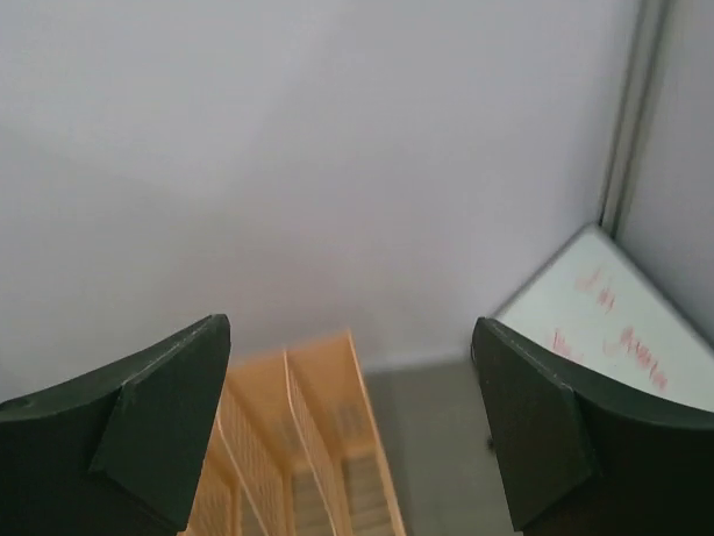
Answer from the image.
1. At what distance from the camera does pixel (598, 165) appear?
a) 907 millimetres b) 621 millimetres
b) 621 millimetres
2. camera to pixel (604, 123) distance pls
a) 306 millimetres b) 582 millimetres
b) 582 millimetres
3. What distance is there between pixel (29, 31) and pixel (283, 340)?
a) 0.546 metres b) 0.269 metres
a) 0.546 metres
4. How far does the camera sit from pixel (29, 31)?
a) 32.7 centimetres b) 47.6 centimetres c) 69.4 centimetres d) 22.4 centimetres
b) 47.6 centimetres
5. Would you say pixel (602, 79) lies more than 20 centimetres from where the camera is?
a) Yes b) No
a) Yes
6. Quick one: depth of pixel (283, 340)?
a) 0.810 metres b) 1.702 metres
a) 0.810 metres
